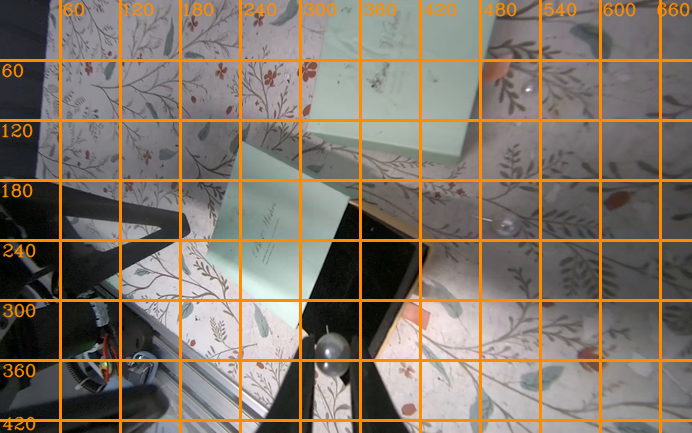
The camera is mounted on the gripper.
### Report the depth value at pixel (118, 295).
around 30.5 cm

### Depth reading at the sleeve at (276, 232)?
around 16.6 cm

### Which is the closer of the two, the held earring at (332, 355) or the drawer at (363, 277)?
the held earring

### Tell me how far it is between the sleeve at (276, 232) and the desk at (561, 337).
around 17.8 cm

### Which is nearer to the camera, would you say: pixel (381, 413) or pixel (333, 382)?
pixel (381, 413)

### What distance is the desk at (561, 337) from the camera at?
around 13.5 cm

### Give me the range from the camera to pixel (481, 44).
around 11.5 cm

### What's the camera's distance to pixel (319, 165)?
around 19.1 cm

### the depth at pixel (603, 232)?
around 12.7 cm

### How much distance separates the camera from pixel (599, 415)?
around 13.0 cm

